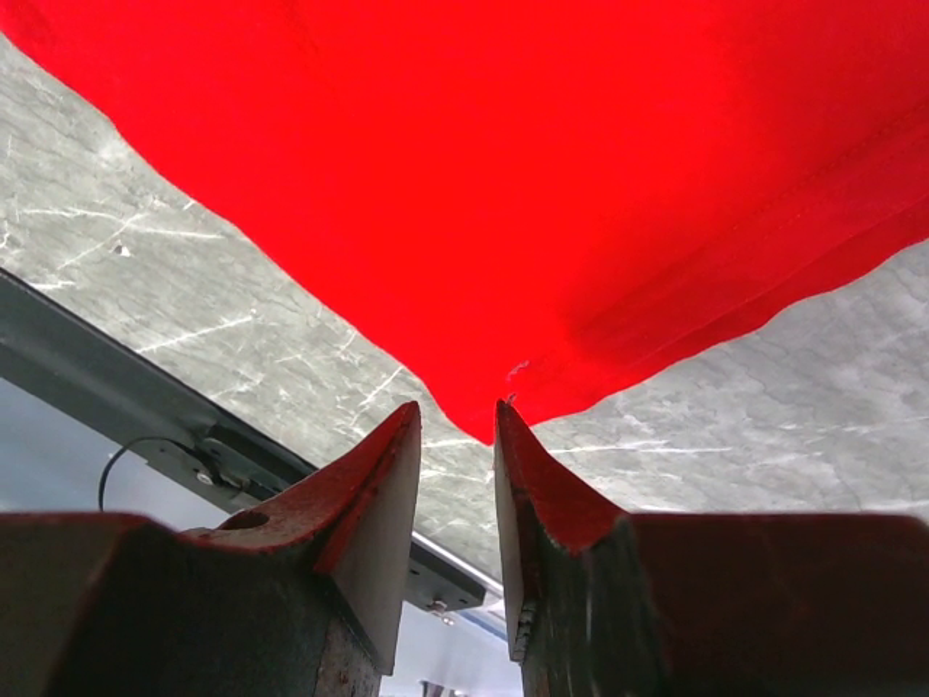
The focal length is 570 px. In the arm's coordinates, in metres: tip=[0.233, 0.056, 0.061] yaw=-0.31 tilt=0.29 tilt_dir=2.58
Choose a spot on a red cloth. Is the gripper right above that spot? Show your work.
Red cloth: at (549, 199)
Spot straight below the gripper: (504, 296)
Gap right in the picture ≈ 0.012 m
Gap up in the picture ≈ 0.037 m
Picture right, in the arm's axes = (cos(yaw), sin(yaw)) = (cos(-0.31), sin(-0.31)) = (0.952, -0.305)
Picture up, in the arm's axes = (-sin(yaw), cos(yaw)) = (0.305, 0.952)
Move = gap right · picture right + gap up · picture up = 0.012 · (0.952, -0.305) + 0.037 · (0.305, 0.952) = (0.023, 0.032) m
Goal = tip + move = (0.233, 0.056) + (0.023, 0.032) = (0.256, 0.088) m
Distance to move = √(0.023² + 0.032²) = 0.039 m
Lined up (within 0.02 m)? 0.039 ≥ 0.02, so no
